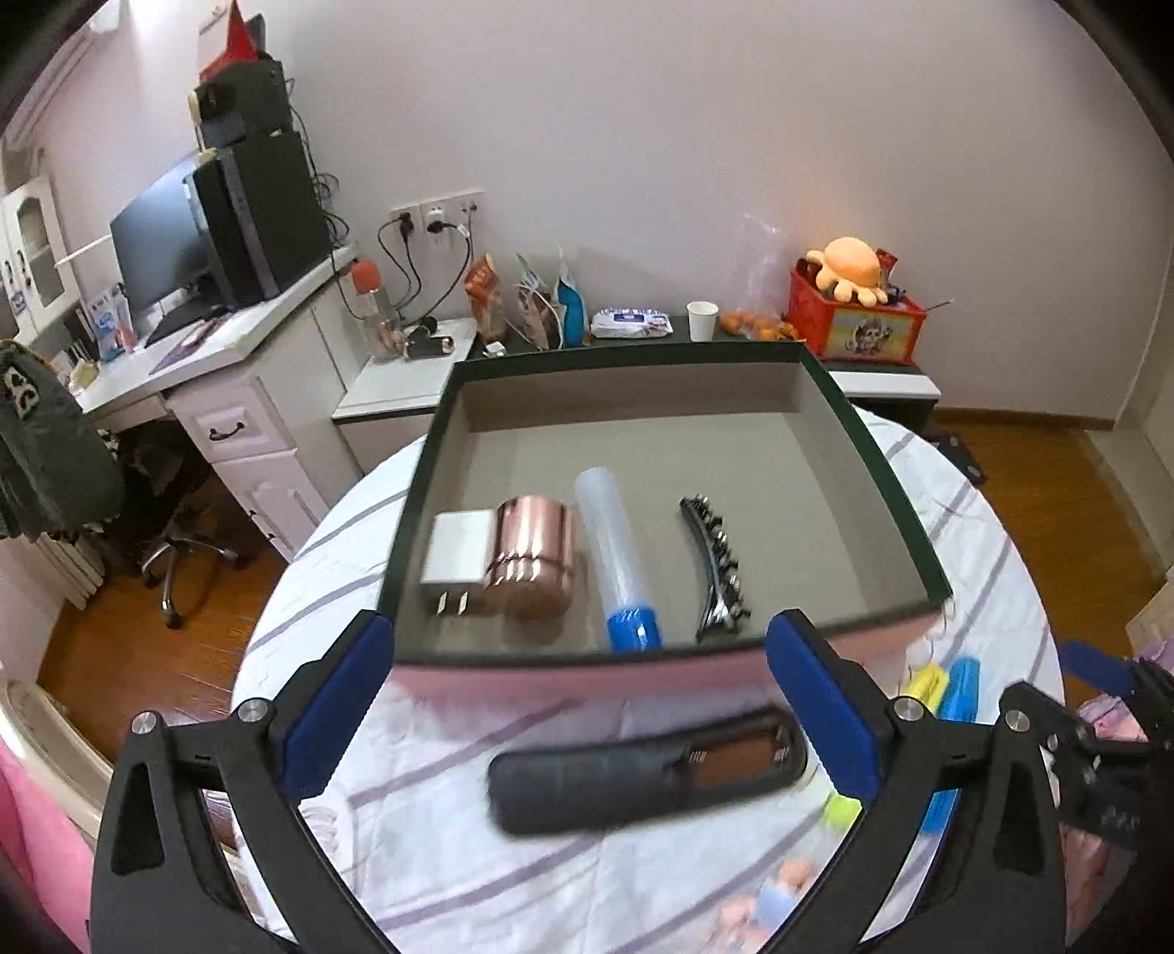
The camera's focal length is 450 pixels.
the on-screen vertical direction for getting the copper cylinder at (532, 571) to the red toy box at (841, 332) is up
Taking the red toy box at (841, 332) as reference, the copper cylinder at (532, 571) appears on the left side in the photo.
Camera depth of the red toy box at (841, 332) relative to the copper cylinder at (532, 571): farther.
